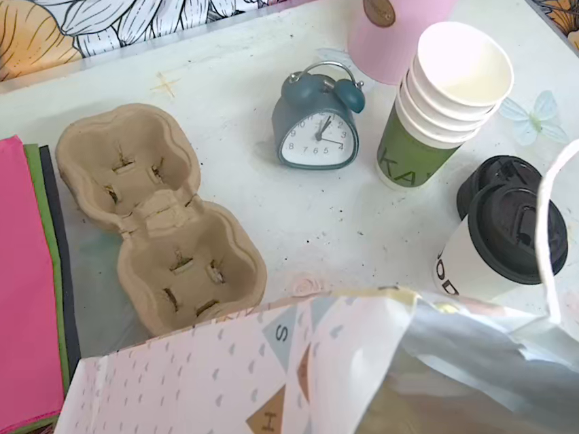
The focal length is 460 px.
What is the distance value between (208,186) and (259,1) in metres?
0.282

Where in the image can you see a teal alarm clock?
[317, 131]

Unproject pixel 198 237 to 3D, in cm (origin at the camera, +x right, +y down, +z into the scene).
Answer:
(-7.9, 1.7, 41.0)

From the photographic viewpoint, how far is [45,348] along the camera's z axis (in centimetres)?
32.3

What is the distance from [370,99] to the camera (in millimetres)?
566

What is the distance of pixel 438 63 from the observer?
380mm

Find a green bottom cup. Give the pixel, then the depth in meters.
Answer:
(435, 117), 0.393 meters

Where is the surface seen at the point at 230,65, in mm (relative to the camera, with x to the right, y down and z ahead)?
(-68, -167, 554)

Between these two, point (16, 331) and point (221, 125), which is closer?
point (16, 331)

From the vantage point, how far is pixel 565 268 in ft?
1.649

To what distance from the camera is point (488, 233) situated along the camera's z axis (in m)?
0.364

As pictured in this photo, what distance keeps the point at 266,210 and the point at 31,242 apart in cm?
20.7

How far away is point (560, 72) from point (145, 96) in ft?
1.898

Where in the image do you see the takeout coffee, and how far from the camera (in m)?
[500,251], 0.359 m

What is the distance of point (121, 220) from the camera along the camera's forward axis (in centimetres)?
38.7

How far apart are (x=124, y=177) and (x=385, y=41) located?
1.054 feet

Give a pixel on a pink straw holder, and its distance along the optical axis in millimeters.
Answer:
(399,12), 497 millimeters

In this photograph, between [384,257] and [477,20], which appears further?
[477,20]

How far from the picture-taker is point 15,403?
308 millimetres

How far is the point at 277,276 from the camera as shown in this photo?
44.4 centimetres

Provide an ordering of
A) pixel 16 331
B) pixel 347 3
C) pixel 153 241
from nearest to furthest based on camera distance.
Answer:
pixel 16 331 → pixel 153 241 → pixel 347 3
